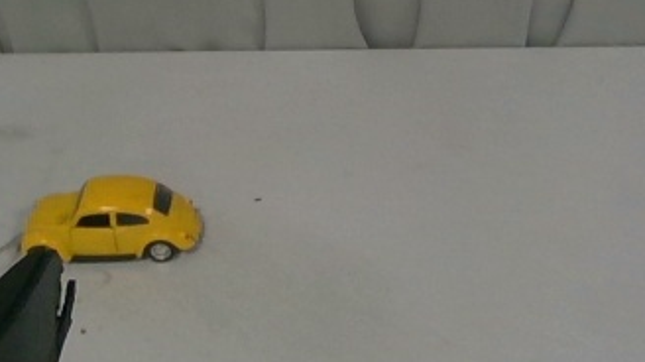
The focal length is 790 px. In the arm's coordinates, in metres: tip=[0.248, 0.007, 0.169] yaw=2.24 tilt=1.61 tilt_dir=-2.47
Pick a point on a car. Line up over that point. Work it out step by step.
Car: at (113, 219)
Where the gripper would land: below the picture
Gap right in the picture ≈ -0.100 m
Gap up in the picture ≈ 0.243 m
Picture right, in the arm's axes = (cos(yaw), sin(yaw)) = (cos(2.24), sin(2.24)) = (-0.620, 0.784)
Picture up, in the arm's axes = (-sin(yaw), cos(yaw)) = (-0.784, -0.620)
Move = gap right * picture right + gap up * picture up = -0.100 * (-0.620, 0.784) + 0.243 * (-0.784, -0.620) = (-0.129, -0.229) m
New position = tip + move = (0.248, 0.007) + (-0.129, -0.229) = (0.119, -0.222) m
Length of the move = sqrt((-0.129)^2 + (-0.229)^2) = 0.263 m
Already lined up (within 0.02 m)? 0.263 >= 0.02, so no
